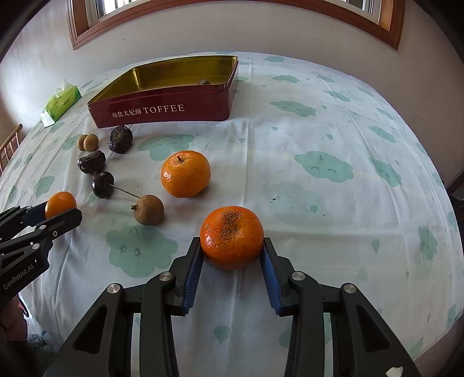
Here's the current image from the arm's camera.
How far is the rough-skinned mandarin at x=232, y=235 from me, looking through this camera, in inches? A rough figure will do.
Answer: about 4 inches
For a 1 inch opening, is the rough-skinned mandarin at x=232, y=235 narrow enough? Yes or no?
Answer: no
